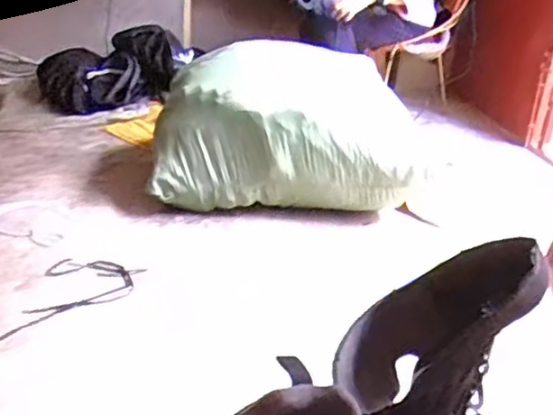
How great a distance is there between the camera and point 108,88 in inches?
99.08

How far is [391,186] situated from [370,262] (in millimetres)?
212

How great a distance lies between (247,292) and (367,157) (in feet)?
1.646

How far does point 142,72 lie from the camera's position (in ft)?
8.373

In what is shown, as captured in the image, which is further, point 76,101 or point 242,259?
point 76,101

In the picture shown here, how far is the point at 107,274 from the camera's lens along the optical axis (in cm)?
150.5

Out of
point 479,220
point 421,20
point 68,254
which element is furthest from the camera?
point 421,20

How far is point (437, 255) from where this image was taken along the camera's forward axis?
163.6cm

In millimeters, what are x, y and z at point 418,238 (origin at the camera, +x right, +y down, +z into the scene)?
(408, 90, 1859)

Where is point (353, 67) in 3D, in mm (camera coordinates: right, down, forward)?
(239, -436, 2012)

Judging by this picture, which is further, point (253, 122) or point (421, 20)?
point (421, 20)

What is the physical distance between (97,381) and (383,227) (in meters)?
0.952

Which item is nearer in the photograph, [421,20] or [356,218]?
[356,218]

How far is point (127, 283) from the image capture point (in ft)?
4.871

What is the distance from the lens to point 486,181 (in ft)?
7.398

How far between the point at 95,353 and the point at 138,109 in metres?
1.391

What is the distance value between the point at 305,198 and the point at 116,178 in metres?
0.577

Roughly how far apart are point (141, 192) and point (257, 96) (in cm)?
44.9

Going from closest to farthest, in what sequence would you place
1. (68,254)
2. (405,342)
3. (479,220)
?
(405,342)
(68,254)
(479,220)

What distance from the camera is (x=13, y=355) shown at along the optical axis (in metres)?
1.262

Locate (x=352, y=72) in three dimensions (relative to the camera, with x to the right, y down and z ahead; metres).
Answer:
(0.231, -0.410, 1.967)

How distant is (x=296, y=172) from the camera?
171.1 centimetres

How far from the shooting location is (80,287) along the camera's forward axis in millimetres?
1452
